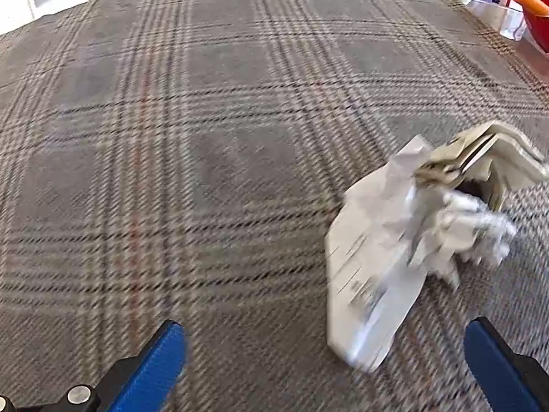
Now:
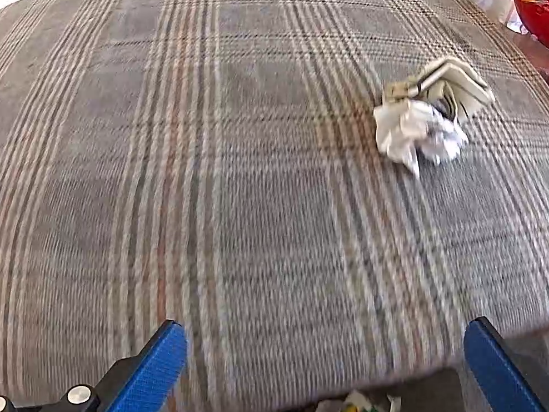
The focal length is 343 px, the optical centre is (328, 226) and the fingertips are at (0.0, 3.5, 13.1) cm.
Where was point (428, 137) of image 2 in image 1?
[474, 245]
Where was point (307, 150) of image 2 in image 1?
[311, 268]
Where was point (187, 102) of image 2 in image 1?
[149, 200]
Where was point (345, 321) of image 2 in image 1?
out of view
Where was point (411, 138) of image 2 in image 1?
[453, 249]
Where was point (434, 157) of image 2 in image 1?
[475, 258]
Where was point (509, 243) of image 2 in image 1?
out of view
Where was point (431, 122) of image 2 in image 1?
[479, 228]
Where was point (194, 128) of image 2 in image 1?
[159, 243]
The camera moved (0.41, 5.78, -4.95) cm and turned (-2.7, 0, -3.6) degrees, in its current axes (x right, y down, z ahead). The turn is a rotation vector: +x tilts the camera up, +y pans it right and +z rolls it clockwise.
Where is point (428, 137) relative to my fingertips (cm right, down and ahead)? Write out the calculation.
In image 1: (474, 245)
Lens distortion: small
With the camera's turn undone = (474, 245) rotated by (2.7, 0, 3.6) degrees = (473, 238)
Shift in y = 238 − 137 = 101 px
Pixels from centre = 238 − 226 = 12 px
Depth = (focal length × move down − pixels from centre × move ahead) ÷ shift = (343 × 5.78 − 12 × (-4.95)) ÷ 101 = (1982.54 − (-59.4)) ÷ 101 = 2041.94 ÷ 101 = 20.2 cm
Right of the camera ≈ 6.2 cm
Down from the camera ≈ -5.6 cm
Offset = (right, down, depth) − fingertips = (6.2, -5.6, 20.2) − (0.0, 3.5, 13.1) = (6.2, -9.1, 7.1) cm
If I closed now, would that point be between the fingertips? no
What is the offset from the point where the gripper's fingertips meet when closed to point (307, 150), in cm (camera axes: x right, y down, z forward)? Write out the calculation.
In image 1: (311, 268)
Lens distortion: small
With the camera's turn undone = (311, 268) rotated by (2.7, 0, 3.6) degrees = (309, 251)
Shift in y = 251 − 150 = 101 px
Pixels from centre = 251 − 226 = 25 px
Depth = (focal length × move down − pixels from centre × move ahead) ÷ shift = (343 × 5.78 − 25 × (-4.95)) ÷ 101 = (1982.54 − (-123.75)) ÷ 101 = 2106.29 ÷ 101 = 20.9 cm
Right of the camera = (x − centre x) × depth ÷ focal length = (307 − 328) × 20.9 ÷ 343 = -1.3 cm
Down from the camera = (y − centre y) × depth ÷ focal length = (150 − 226) × 20.9 ÷ 343 = -4.6 cm
Offset = (right, down, depth) − fingertips = (-1.3, -4.6, 20.9) − (0.0, 3.5, 13.1) = (-1.3, -8.1, 7.8) cm
If I closed now, would that point be between the fingertips? no
